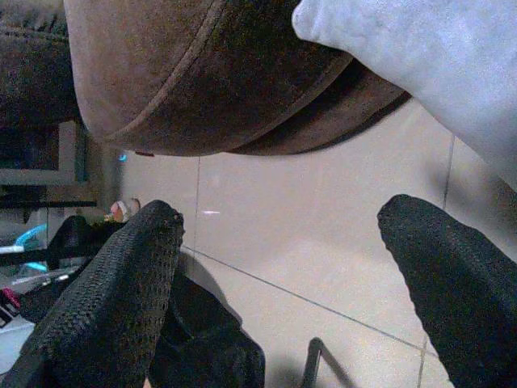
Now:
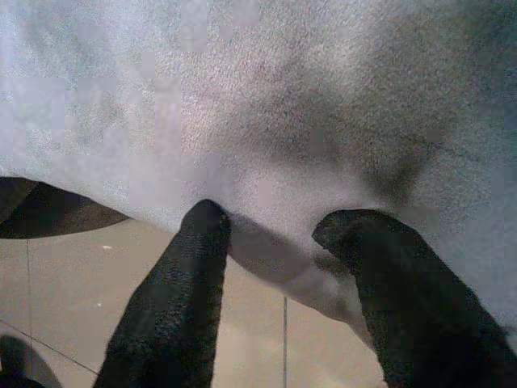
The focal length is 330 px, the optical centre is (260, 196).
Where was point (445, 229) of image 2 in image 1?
out of view
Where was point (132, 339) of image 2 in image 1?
on the gripper
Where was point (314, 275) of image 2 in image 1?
out of view
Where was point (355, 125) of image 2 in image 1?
out of view
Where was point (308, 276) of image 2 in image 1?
out of view
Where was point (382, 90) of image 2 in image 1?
out of view
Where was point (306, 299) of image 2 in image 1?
out of view
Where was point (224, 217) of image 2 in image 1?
out of view
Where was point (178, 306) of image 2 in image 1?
on the gripper
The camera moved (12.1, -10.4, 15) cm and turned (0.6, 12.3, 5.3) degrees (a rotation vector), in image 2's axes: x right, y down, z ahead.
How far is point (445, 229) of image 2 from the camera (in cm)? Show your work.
Match in image 1: out of view, so can't triangulate
Depth by eye ≈ 8.5 cm
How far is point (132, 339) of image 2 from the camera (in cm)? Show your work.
Match in image 1: it moves with the camera, so can't triangulate
Depth by eye ≈ 5.8 cm
